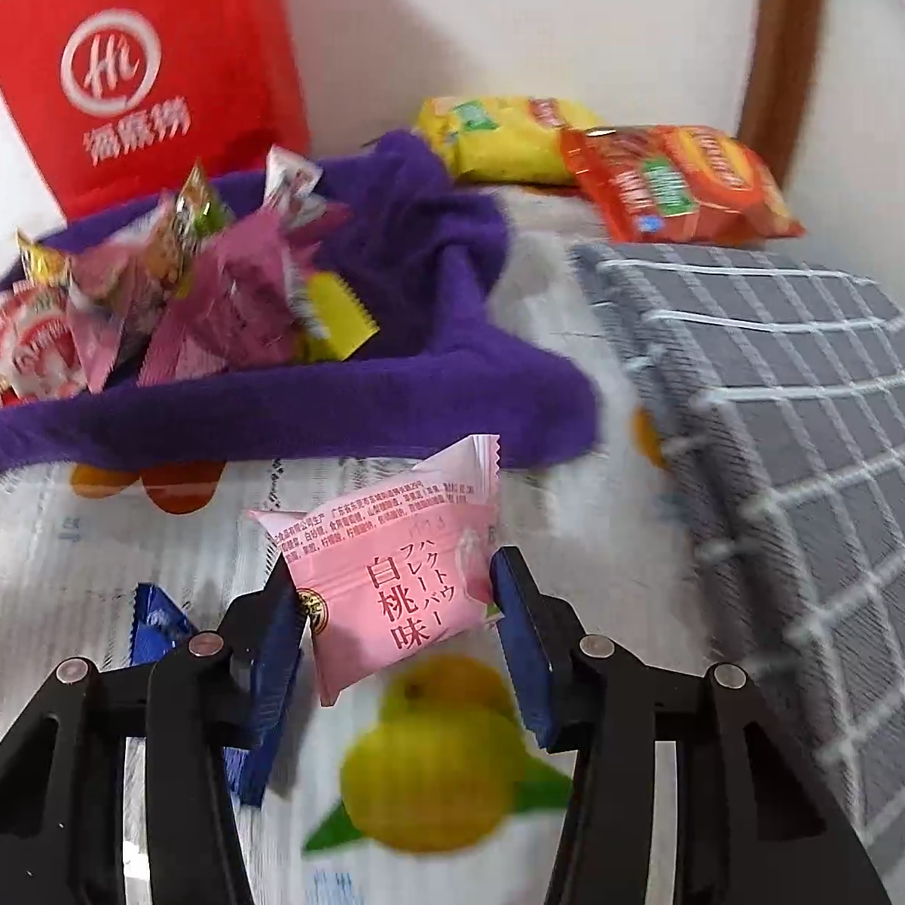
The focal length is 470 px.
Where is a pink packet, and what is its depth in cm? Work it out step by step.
Location: (390, 563)
Edges: (377, 483), (436, 642)
Span in the image = sqrt((436 - 377)^2 + (642 - 483)^2) = 170 px
True span: about 4.0 cm
Distance from the camera = focal length * true span / span in the image = 470 * 4.0 / 170 = 11.1 cm
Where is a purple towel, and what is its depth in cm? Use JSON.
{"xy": [420, 250], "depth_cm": 20.8}
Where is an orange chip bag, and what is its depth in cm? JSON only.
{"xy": [658, 181], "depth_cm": 22.6}
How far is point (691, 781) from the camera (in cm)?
4.9
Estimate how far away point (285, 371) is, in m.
0.154
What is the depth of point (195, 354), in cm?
17.8
